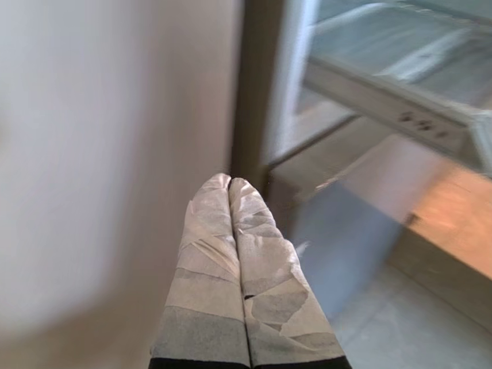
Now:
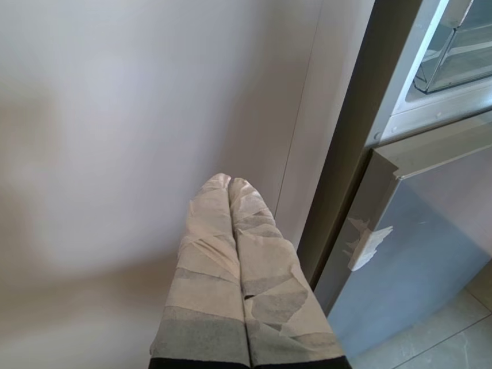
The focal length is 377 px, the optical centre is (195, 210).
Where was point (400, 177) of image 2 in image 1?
[302, 200]
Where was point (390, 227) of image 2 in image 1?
[306, 242]
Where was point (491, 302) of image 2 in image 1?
[407, 267]
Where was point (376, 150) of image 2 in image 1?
[272, 172]
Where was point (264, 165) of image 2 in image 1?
[156, 214]
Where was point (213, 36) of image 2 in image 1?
[45, 98]
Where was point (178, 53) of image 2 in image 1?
[2, 127]
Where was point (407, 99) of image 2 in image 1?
[292, 115]
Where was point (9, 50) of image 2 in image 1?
out of view
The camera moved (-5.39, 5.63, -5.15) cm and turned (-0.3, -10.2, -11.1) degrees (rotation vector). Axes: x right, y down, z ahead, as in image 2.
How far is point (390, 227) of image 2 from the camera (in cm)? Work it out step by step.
Match in image 1: (306, 242)
Lens distortion: small
With the camera's turn undone = (306, 242) rotated by (0.3, 10.2, 11.1) degrees = (374, 271)
Disparity in y = 271 - 227 = 44 px
Pixels from centre = 271 - 210 = 61 px
Depth = (focal length * move down - pixels from centre * move ahead) / disparity = (377 * 5.63 - 61 * (-5.15)) / 44 = (2122.51 - (-314.15)) / 44 = 2436.66 / 44 = 55.4 cm
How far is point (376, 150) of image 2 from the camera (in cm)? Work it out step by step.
Match in image 1: (272, 172)
Lens distortion: small
With the camera's turn undone = (272, 172) rotated by (0.3, 10.2, 11.1) degrees = (352, 191)
Disparity in y = 191 - 150 = 41 px
Pixels from centre = 191 - 210 = -19 px
Depth = (focal length * move down - pixels from centre * move ahead) / disparity = (377 * 5.63 - (-19) * (-5.15)) / 41 = (2122.51 - 97.85) / 41 = 2024.66 / 41 = 49.4 cm
